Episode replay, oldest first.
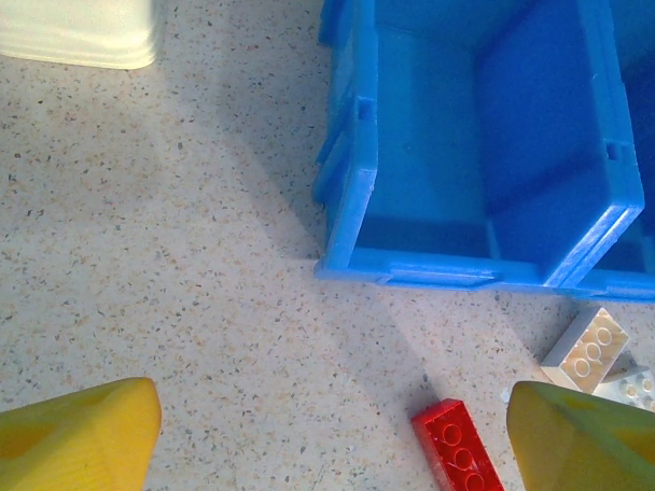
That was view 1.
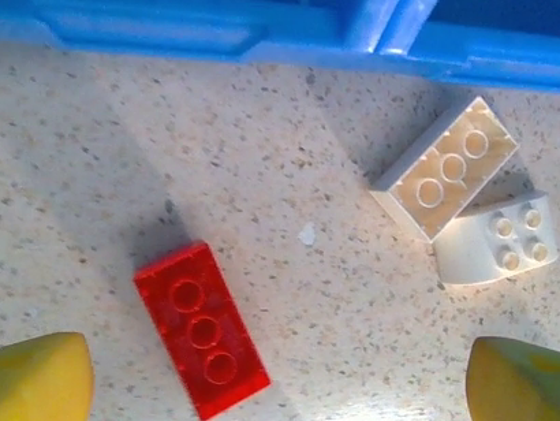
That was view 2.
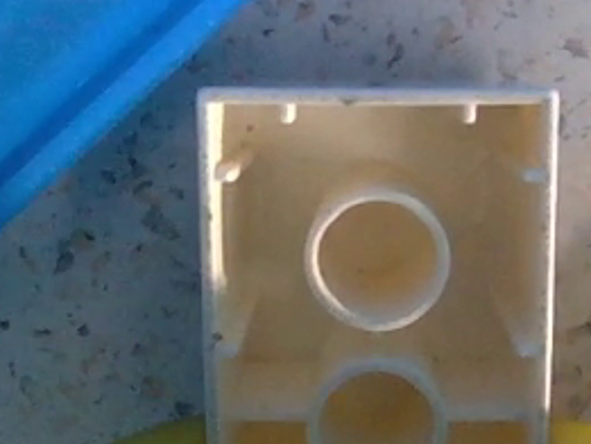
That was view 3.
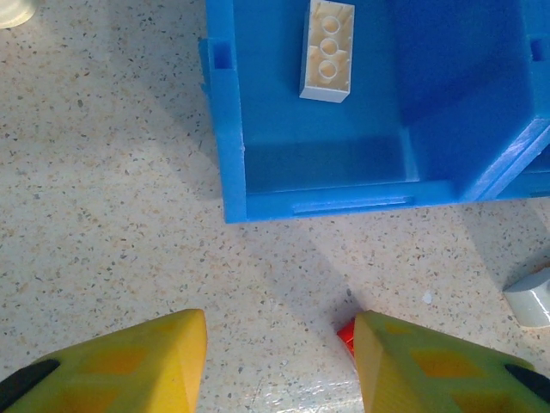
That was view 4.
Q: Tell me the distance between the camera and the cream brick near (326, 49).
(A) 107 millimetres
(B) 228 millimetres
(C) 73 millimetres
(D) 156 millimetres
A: B
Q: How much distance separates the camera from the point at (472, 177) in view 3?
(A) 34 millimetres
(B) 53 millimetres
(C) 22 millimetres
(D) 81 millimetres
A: D
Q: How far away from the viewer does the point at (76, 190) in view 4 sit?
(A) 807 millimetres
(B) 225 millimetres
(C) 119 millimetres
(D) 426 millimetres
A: B
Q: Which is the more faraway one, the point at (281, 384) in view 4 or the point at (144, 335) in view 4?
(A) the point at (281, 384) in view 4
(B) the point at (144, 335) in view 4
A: A
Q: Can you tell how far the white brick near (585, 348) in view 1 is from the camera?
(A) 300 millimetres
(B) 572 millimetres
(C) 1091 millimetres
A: A
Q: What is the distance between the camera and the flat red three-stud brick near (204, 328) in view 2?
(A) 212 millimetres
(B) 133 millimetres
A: A
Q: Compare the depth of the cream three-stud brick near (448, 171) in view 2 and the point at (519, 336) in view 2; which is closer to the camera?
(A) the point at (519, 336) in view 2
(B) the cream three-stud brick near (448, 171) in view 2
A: B
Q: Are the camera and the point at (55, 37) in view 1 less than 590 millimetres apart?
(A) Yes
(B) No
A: A
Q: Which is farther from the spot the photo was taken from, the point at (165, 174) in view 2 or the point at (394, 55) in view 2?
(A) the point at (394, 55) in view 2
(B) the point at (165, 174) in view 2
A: B
